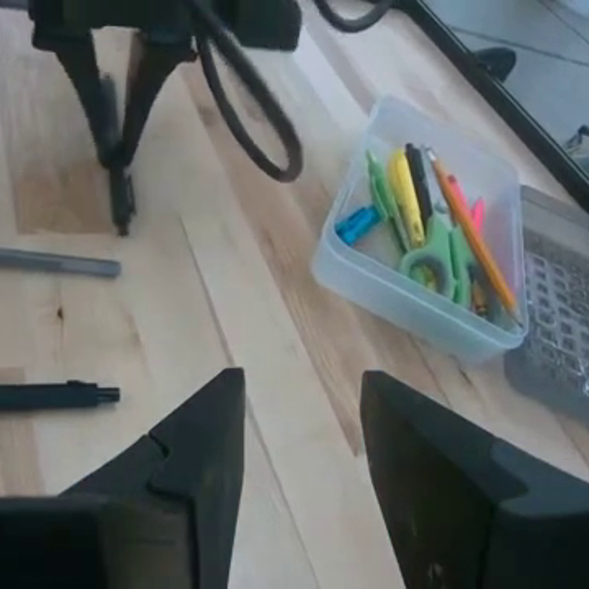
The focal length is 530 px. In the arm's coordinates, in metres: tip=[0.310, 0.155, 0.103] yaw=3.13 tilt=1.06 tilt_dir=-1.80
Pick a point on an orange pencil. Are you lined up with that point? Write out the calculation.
Orange pencil: at (458, 210)
Spot straight below the gripper: (160, 534)
Offset right in the picture ≈ 0.189 m
Offset up in the picture ≈ 0.237 m
Picture right, in the arm's axes = (cos(yaw), sin(yaw)) = (cos(3.13), sin(3.13)) = (-1.000, 0.012)
Picture up, in the arm's axes = (-sin(yaw), cos(yaw)) = (-0.012, -1.000)
Move = offset right * picture right + offset up * picture up = 0.189 * (-1.000, 0.012) + 0.237 * (-0.012, -1.000) = (-0.192, -0.235) m
Goal = tip + move = (0.310, 0.155) + (-0.192, -0.235) = (0.118, -0.080) m
Distance to move = sqrt((-0.192)^2 + (-0.235)^2) = 0.303 m
Lined up (within 0.02 m)? 0.303 >= 0.02, so no
